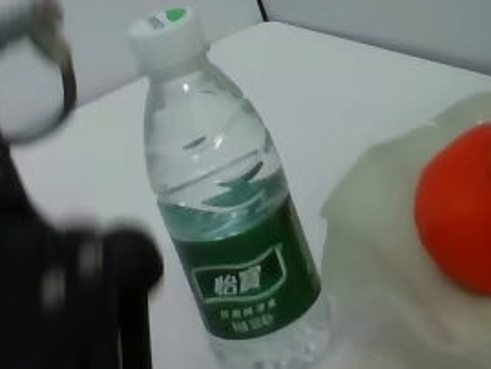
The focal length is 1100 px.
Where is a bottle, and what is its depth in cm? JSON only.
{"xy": [216, 168], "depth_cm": 48.4}
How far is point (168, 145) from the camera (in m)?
0.486
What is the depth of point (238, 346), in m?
0.510
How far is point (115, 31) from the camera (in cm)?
99.5
